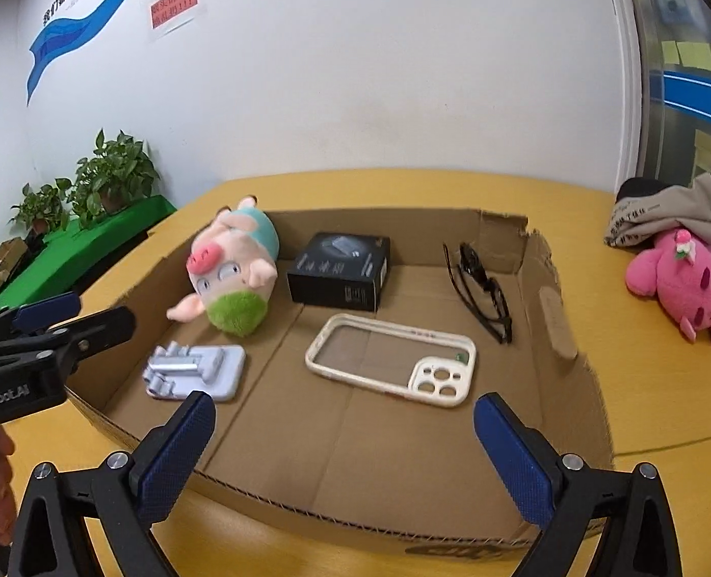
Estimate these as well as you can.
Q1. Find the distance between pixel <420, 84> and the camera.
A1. 0.692 metres.

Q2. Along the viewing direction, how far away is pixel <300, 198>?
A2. 0.694 metres.

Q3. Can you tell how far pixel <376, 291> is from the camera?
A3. 0.333 metres.

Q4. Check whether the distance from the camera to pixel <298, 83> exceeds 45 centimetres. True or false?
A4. True.

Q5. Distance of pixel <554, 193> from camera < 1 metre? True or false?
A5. True.

